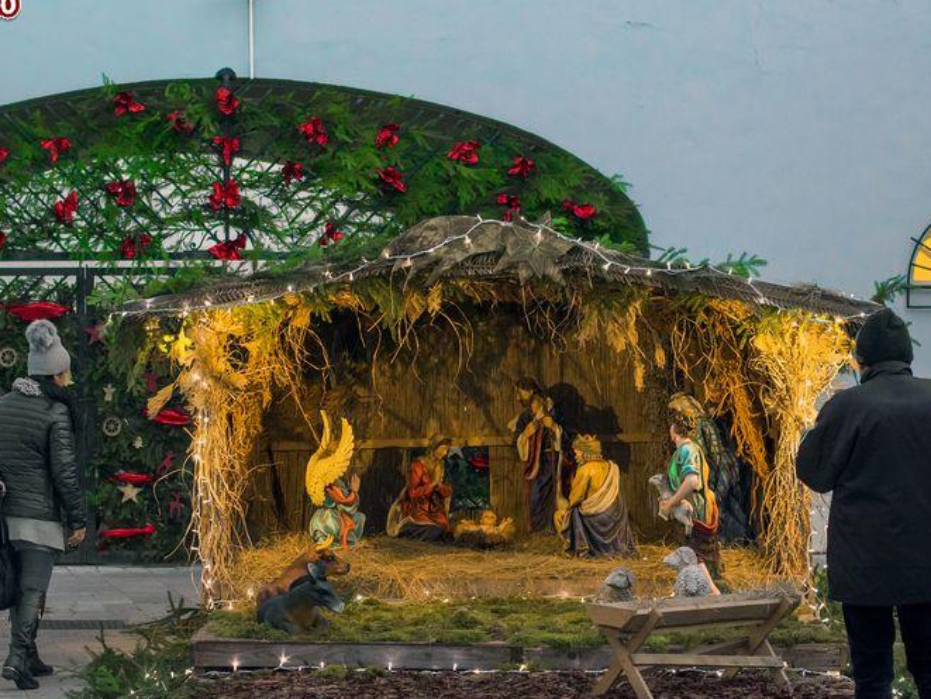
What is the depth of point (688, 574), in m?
10.83
